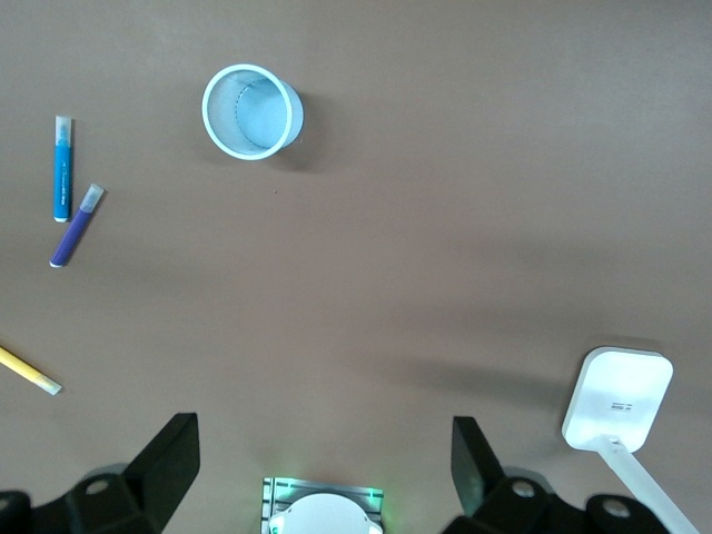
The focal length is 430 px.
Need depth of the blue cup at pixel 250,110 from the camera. 0.512m.
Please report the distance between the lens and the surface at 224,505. 0.717m.
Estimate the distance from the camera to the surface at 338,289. 0.587m.
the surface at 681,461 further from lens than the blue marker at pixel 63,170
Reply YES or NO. YES.
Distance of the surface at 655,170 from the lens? 0.525m.
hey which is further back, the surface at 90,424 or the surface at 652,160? The surface at 90,424.
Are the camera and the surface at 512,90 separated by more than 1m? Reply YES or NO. NO.
